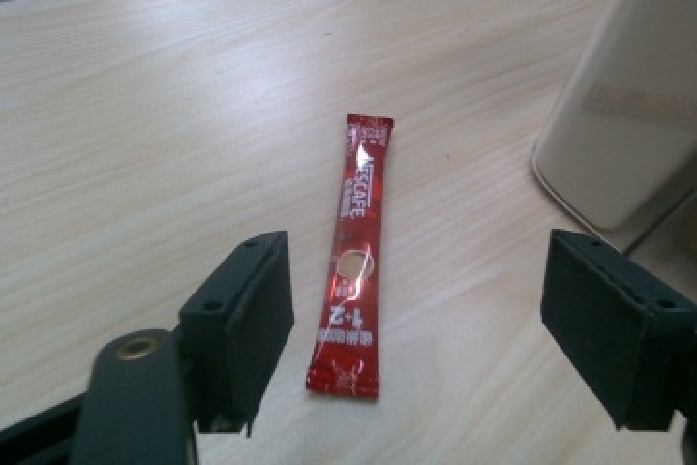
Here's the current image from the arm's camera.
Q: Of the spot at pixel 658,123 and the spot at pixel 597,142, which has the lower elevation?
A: The spot at pixel 597,142 is lower.
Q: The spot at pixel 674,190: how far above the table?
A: Its height is 0.048 m.
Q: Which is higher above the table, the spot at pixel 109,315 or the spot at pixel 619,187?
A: It's the spot at pixel 619,187.
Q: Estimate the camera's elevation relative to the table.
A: It's 0.164 m up.
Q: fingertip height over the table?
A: The tips are 0.069 m up.
